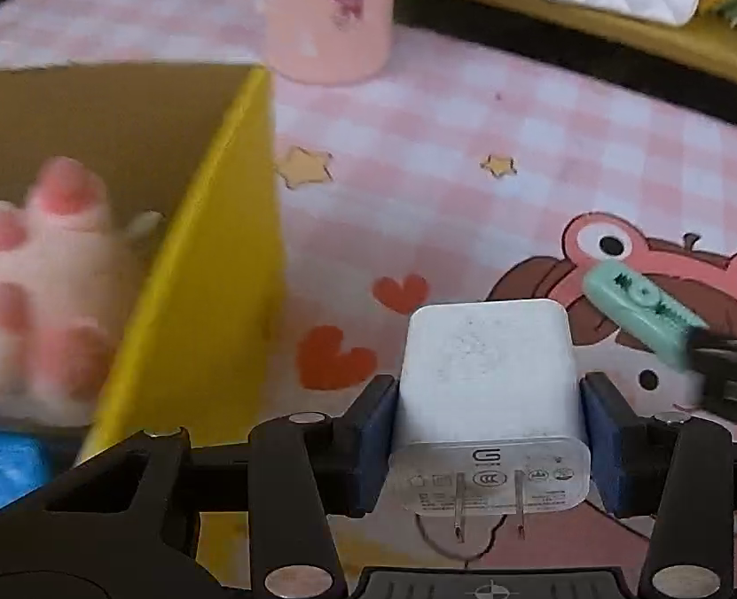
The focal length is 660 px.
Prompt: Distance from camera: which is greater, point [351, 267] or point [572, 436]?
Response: Point [351, 267] is more distant.

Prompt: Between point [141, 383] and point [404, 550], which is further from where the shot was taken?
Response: Point [404, 550] is more distant.

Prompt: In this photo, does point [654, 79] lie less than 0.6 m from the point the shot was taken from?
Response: Yep

